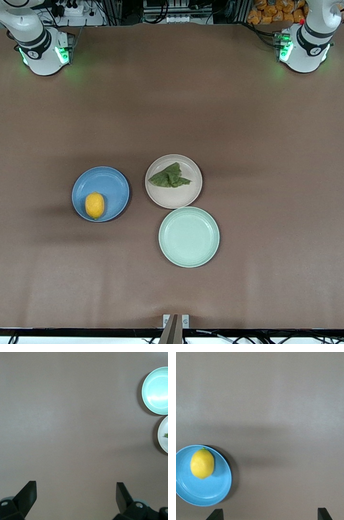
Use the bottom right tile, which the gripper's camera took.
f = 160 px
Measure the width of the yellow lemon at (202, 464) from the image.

3.0 inches

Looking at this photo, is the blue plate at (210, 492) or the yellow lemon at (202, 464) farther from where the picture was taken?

the blue plate

